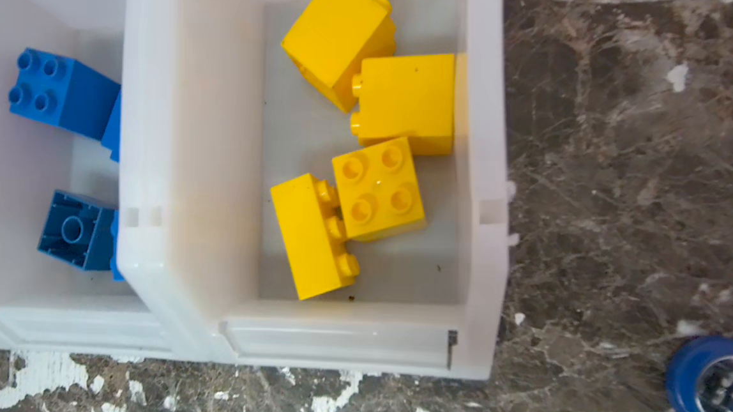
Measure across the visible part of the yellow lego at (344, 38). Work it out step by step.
Real span ≈ 3.5 cm
Endpoints: (305, 9), (368, 57)
Span in the image = √((368 − 305)² + (57 − 9)²) = 79 px
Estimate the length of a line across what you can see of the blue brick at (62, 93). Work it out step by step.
Real span ≈ 3.1 cm
Endpoints: (52, 124), (73, 59)
Span in the image = √((73 − 52)² + (124 − 59)²) = 68 px
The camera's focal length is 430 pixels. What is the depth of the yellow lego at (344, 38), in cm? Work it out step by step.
Distance = focal length × real span / span in the image = 430 × 3.5 / 79 = 19.1 cm
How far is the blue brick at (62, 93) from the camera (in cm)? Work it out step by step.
Distance = focal length × real span / span in the image = 430 × 3.1 / 68 = 19.6 cm
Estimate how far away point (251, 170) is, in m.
0.211
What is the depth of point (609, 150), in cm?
19.0
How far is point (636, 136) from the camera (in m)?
0.188
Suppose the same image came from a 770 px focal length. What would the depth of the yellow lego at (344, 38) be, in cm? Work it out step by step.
Distance = focal length × real span / span in the image = 770 × 3.5 / 79 = 34.1 cm
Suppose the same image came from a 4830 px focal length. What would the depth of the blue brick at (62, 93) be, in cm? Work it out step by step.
Distance = focal length × real span / span in the image = 4830 × 3.1 / 68 = 220.2 cm
